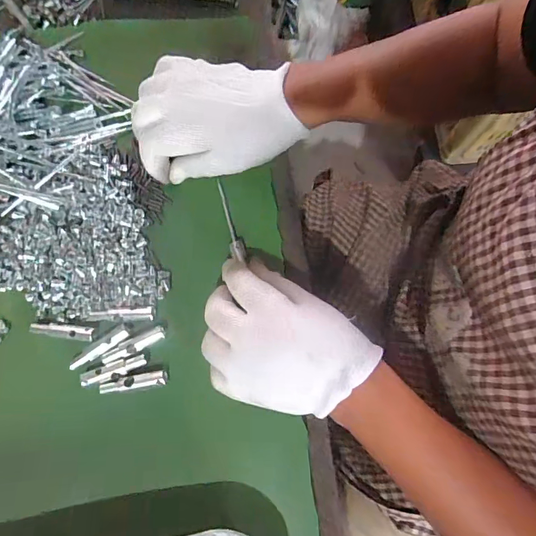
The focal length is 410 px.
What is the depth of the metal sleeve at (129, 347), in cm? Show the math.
Endpoints: (101, 361), (165, 330)
Real span ≈ 5.5 cm
Apparent span = √((165 - 101)² + (361 - 330)²) = 71 px
Depth = focal length × real span / apparent span = 410 × 5.5 / 71 = 31.8 cm
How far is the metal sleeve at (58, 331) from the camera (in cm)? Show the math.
Endpoints: (29, 327), (92, 334)
Real span ≈ 5.0 cm
Apparent span = √((92 - 29)² + (334 - 327)²) = 63 px
Depth = focal length × real span / apparent span = 410 × 5.0 / 63 = 32.5 cm
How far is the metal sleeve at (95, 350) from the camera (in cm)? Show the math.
Endpoints: (69, 369), (127, 327)
Real span ≈ 5.5 cm
Apparent span = √((127 - 69)² + (369 - 327)²) = 72 px
Depth = focal length × real span / apparent span = 410 × 5.5 / 72 = 31.3 cm
